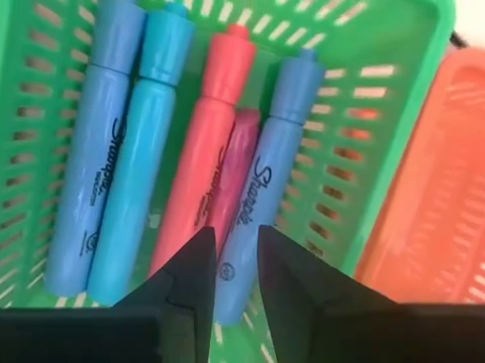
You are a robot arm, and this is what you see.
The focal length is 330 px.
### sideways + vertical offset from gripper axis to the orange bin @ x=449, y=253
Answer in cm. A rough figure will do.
right: 12 cm, then down: 4 cm

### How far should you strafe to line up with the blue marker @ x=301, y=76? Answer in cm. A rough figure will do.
right: 3 cm

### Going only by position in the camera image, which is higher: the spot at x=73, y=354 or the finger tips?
the finger tips

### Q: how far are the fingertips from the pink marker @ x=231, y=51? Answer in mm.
around 70 mm

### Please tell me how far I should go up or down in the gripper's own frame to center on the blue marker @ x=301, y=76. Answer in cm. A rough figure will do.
up: 5 cm

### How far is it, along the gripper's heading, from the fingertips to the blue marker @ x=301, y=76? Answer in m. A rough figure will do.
around 0.04 m

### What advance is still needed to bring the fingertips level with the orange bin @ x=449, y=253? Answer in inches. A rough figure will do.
around 2 in

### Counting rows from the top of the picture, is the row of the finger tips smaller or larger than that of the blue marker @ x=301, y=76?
larger

